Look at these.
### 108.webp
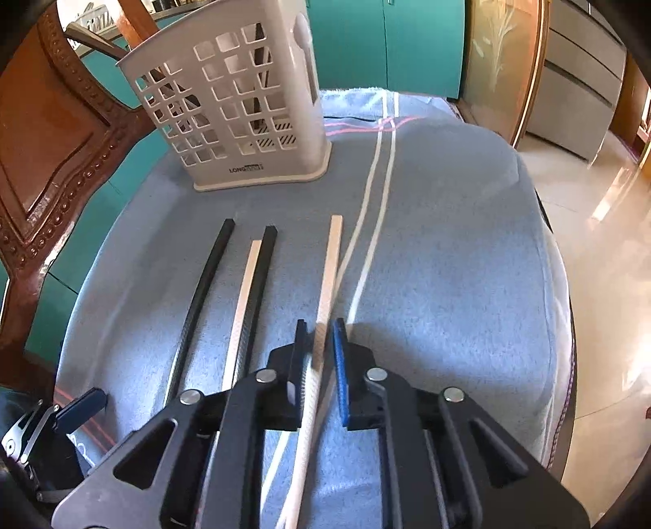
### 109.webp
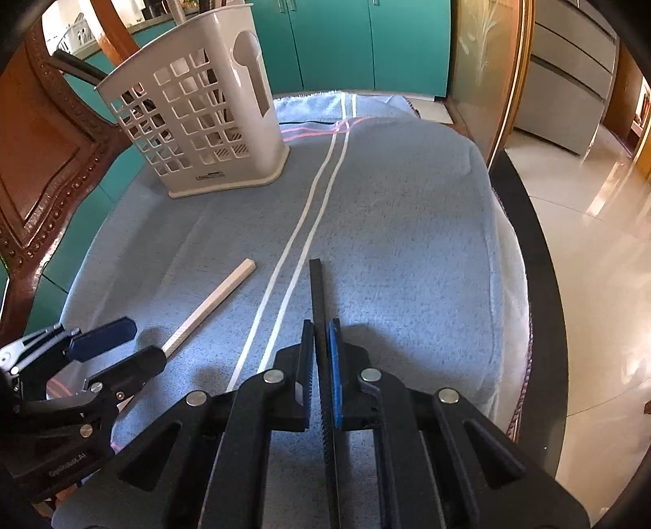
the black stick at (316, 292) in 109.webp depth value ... 14 cm
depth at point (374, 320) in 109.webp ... 13 cm
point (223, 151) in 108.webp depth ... 18 cm
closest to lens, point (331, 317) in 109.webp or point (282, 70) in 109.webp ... point (331, 317) in 109.webp
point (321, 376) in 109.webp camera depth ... 11 cm
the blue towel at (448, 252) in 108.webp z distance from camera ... 14 cm
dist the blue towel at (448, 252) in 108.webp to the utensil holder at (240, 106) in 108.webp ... 17 cm
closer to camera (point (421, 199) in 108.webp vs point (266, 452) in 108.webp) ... point (266, 452) in 108.webp
